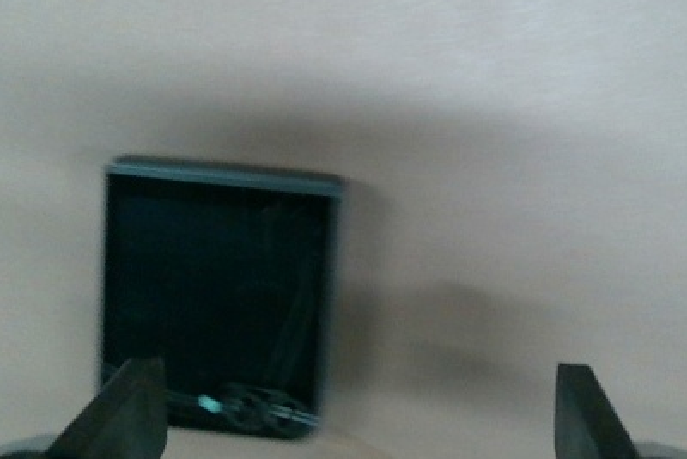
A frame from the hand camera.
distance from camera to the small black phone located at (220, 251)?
7.8in
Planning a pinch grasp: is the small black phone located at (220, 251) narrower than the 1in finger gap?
no
